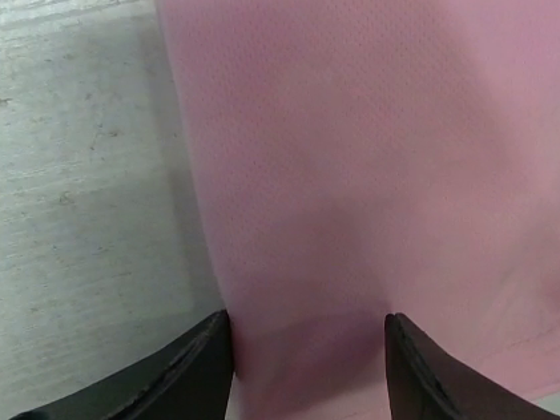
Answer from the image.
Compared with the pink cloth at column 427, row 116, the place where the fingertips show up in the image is lower.
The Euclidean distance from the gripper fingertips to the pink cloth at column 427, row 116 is 2.7 in.
